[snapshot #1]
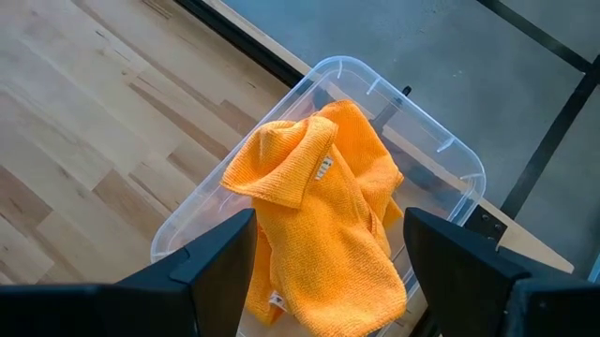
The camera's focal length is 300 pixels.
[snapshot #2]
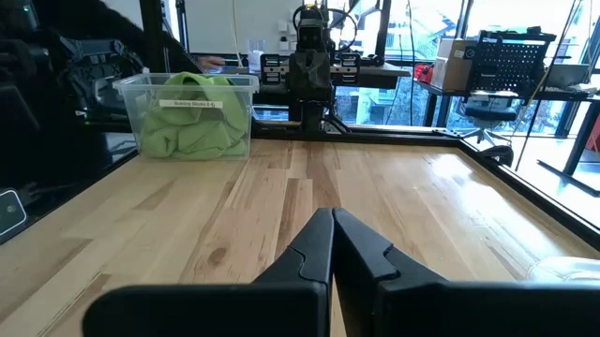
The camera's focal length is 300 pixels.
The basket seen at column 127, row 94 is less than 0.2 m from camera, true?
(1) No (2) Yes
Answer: (1) No
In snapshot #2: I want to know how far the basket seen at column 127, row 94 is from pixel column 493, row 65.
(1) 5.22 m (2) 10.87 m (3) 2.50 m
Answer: (3) 2.50 m
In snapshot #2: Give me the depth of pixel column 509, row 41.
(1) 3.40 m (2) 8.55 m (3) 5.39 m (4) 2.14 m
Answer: (4) 2.14 m
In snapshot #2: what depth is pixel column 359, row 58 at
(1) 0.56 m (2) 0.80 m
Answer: (1) 0.56 m
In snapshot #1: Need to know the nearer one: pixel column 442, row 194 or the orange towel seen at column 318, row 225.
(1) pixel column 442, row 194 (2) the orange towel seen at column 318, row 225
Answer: (2) the orange towel seen at column 318, row 225
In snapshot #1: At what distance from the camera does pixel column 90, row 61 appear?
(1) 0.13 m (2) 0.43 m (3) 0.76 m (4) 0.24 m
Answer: (2) 0.43 m
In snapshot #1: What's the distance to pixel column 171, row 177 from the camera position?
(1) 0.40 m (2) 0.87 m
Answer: (1) 0.40 m
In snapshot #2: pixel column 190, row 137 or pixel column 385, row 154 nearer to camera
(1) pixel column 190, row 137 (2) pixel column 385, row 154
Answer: (1) pixel column 190, row 137
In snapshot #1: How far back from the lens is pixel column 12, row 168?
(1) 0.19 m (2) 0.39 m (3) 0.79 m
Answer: (2) 0.39 m
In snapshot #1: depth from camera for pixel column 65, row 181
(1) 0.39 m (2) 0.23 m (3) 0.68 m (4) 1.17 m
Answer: (1) 0.39 m
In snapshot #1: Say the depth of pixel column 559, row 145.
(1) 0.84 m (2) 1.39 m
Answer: (2) 1.39 m
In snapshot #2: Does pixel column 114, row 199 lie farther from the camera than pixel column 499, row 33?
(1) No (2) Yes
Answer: (1) No
